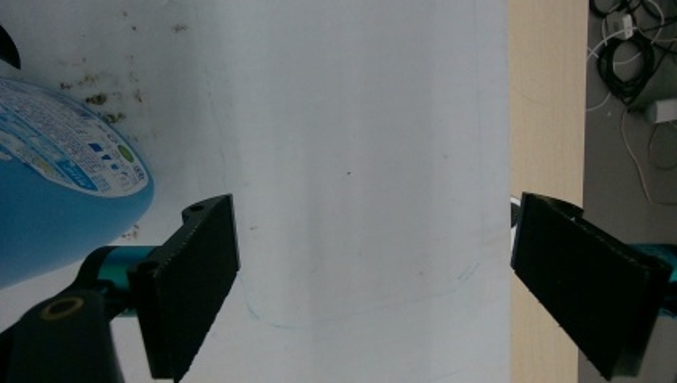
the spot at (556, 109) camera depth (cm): 29.3
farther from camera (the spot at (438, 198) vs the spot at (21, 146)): spot at (438, 198)
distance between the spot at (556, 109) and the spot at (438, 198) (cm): 14.2
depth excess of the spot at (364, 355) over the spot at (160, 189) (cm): 5.2
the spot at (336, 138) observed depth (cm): 22.7
